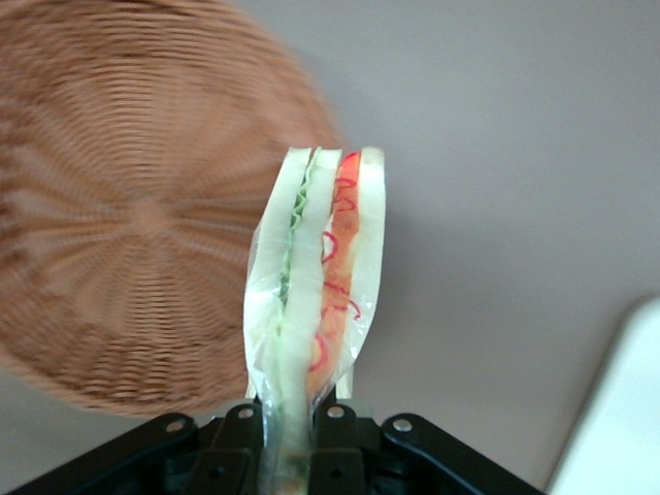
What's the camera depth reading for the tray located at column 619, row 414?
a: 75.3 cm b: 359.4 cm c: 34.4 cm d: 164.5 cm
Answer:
c
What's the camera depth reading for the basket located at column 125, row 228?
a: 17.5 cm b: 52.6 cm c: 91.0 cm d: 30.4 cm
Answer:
d
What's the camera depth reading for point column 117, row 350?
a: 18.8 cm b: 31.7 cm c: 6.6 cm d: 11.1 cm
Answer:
b
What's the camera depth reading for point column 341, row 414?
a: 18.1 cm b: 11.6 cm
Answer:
b
